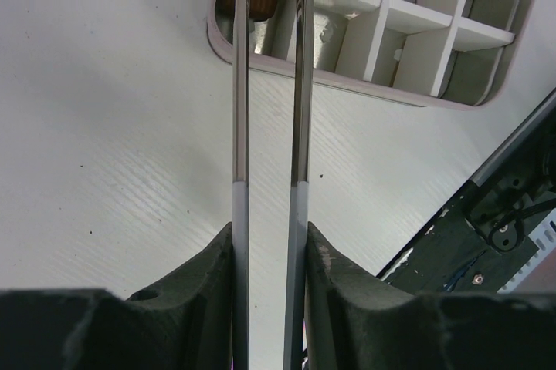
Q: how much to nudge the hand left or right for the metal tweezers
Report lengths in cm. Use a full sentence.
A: The horizontal offset in the image from the tool tip to the metal tweezers is 1.0 centimeters to the right.
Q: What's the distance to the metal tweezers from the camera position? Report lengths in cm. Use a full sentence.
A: The depth of the metal tweezers is 11.4 centimeters.
